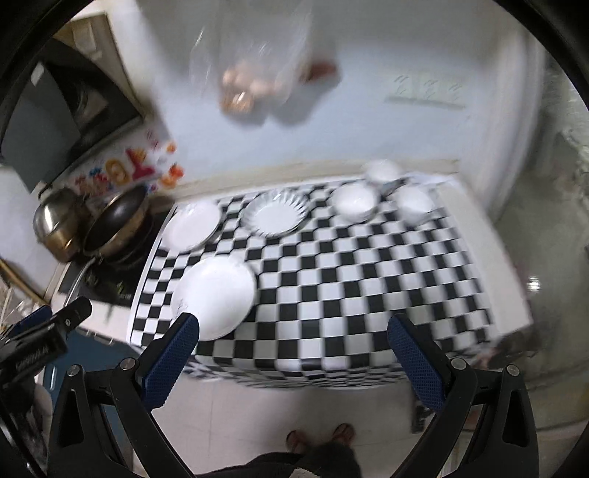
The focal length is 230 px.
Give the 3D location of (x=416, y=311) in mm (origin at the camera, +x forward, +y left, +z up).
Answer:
(376, -235, -120)

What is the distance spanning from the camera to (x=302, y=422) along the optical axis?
835 mm

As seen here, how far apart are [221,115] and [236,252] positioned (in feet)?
1.261

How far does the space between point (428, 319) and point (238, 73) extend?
651mm

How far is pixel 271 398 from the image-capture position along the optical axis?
936mm

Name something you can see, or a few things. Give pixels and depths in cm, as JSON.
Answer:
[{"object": "table", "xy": [368, 294], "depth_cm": 42.0}]

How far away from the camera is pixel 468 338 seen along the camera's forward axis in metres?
0.312

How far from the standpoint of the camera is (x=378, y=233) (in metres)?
0.509

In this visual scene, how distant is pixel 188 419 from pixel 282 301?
1090 millimetres

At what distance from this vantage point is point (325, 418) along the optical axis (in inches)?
32.69

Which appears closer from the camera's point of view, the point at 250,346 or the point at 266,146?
the point at 250,346

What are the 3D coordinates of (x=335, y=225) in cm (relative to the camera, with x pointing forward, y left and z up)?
(54.5, -10.1, 5.5)

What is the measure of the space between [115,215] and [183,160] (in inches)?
13.11

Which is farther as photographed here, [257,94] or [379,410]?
[379,410]

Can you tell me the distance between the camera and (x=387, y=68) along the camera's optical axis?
39.5cm

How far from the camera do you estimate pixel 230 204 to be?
0.673m

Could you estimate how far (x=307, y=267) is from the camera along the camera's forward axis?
0.485 metres

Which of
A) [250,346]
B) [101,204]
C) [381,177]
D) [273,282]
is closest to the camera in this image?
[250,346]
